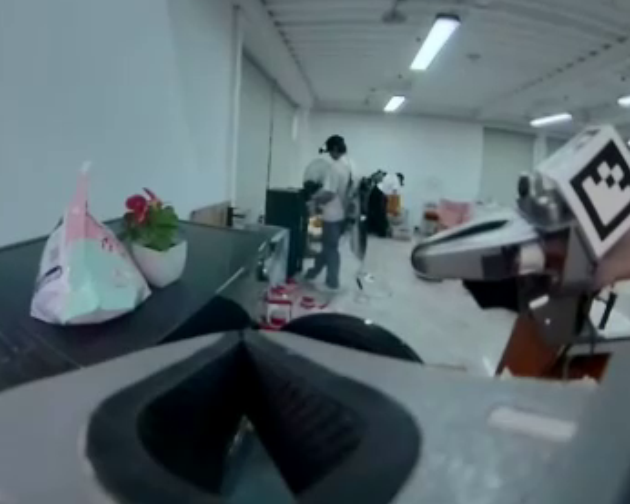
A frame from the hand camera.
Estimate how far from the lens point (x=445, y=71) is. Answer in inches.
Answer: The camera is 128.3 inches from point (x=445, y=71).
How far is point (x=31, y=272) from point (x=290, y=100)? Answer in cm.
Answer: They're about 475.8 centimeters apart.
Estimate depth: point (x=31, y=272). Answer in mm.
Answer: Point (x=31, y=272) sits about 318 millimeters away.
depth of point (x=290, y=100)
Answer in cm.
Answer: It's 427.6 centimeters away.
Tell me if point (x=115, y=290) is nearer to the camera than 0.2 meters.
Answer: No
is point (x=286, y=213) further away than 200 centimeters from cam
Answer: Yes
